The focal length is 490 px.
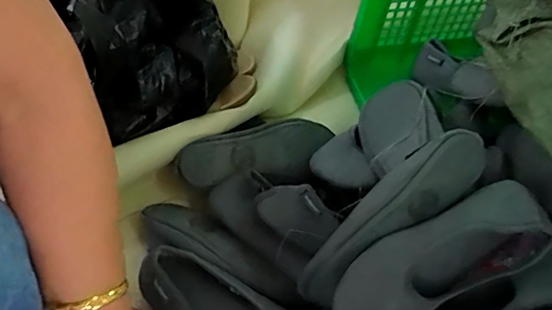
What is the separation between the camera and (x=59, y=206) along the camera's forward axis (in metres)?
0.326

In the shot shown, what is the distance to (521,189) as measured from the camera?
0.522m

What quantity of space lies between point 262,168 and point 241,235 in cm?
10.0

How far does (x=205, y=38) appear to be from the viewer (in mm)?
630

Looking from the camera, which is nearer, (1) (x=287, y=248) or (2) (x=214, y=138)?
(1) (x=287, y=248)

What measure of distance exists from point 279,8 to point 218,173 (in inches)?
14.77

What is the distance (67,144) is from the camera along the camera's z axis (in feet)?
1.042

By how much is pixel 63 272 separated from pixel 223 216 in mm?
287

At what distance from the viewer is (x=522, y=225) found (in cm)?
47.3

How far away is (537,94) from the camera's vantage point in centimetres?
58.4

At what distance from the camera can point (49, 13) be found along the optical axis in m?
0.296

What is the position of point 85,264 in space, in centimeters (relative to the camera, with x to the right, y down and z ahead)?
(-13.5, 7.7, 33.9)

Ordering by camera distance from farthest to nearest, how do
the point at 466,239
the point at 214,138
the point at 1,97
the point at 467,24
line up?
the point at 467,24, the point at 214,138, the point at 466,239, the point at 1,97

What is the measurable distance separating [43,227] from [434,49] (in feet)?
2.108

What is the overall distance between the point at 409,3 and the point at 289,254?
16.90 inches

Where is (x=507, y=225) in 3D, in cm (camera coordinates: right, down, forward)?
(21.7, 6.7, 46.9)

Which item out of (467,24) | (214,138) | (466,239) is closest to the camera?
(466,239)

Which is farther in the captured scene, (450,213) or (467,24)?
(467,24)

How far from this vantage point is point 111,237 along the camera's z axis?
346 mm

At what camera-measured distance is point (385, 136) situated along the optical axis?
28.20 inches

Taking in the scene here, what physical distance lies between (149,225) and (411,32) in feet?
1.670

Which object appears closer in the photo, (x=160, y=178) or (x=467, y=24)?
(x=160, y=178)

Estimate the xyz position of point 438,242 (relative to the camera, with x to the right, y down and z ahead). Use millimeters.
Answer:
(153, 83, 469)
